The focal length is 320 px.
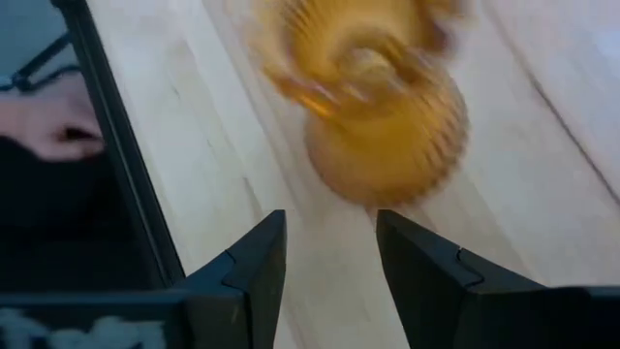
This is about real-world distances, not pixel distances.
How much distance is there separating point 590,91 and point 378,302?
11.4 cm

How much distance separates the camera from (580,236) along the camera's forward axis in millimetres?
113

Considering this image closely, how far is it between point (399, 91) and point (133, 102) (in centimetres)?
14.8

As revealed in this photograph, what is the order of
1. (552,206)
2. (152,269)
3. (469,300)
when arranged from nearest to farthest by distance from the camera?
(469,300), (552,206), (152,269)

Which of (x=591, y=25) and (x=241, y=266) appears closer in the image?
(x=241, y=266)

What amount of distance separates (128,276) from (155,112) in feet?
0.291

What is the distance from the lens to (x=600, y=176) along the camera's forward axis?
0.114 m

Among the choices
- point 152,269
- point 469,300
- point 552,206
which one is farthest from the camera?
point 152,269

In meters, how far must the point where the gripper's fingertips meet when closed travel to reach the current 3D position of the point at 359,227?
0.029

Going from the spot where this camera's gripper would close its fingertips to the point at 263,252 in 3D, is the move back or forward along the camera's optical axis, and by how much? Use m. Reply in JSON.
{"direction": "back", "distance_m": 0.036}

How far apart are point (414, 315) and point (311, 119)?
0.093 m

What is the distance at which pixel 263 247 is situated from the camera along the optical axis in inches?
2.99

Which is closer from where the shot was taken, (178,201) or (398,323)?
(398,323)

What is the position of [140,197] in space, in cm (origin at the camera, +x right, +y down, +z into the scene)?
(-9.0, 1.2, 16.9)

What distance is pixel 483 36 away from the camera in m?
0.129

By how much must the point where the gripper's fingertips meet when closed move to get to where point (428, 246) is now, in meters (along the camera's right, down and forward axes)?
(0.019, -0.001, -0.032)

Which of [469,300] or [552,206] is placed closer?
[469,300]

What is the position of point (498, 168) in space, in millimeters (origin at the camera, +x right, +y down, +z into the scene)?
(74, -3, 123)

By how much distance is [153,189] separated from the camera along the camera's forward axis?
0.555ft

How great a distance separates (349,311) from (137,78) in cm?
16.9

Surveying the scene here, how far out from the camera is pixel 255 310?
0.063 metres

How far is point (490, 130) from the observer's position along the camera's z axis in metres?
0.125

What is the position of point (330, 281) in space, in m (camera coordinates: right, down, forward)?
(0.010, 0.046, 0.138)

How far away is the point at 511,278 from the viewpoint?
0.062 metres

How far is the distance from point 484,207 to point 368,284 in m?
0.056

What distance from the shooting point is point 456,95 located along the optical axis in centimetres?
12.8

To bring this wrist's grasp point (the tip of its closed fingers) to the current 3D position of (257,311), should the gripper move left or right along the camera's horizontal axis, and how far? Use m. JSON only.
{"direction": "left", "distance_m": 0.021}
